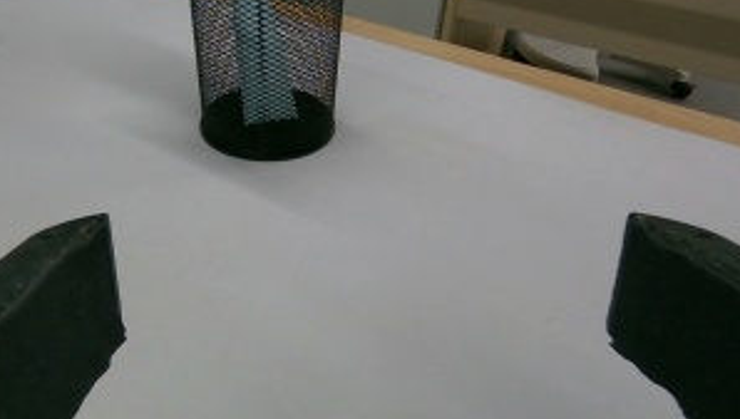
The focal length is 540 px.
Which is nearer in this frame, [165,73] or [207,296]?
[207,296]

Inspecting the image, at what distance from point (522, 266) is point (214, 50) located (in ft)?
0.603

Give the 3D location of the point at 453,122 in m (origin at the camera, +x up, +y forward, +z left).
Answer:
(0.057, 0.361, -0.054)

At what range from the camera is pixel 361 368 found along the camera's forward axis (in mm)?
199

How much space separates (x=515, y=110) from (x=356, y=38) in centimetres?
16.3

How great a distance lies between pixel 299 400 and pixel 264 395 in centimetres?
1.2

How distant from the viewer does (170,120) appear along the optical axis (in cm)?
32.9

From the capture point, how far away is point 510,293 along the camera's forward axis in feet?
0.785

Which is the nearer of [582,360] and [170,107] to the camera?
[582,360]

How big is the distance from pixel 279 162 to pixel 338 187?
0.040m

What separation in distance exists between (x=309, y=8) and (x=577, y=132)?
19.9 centimetres

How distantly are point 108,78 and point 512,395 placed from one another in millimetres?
332

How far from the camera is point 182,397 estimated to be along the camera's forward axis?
18.0 cm

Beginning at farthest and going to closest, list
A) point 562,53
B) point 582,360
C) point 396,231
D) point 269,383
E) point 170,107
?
point 562,53 → point 170,107 → point 396,231 → point 582,360 → point 269,383

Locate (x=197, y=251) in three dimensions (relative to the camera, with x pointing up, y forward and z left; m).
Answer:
(-0.019, 0.238, 0.078)

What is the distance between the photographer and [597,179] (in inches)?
12.56

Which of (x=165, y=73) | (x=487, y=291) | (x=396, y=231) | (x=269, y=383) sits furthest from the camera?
(x=165, y=73)

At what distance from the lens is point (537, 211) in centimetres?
28.9

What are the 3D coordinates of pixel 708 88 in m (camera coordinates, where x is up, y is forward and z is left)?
(0.409, 1.908, -1.127)

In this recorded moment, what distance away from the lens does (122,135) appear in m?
0.309

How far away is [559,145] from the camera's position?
1.143ft

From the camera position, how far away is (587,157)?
0.338m

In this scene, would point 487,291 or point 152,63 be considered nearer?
point 487,291
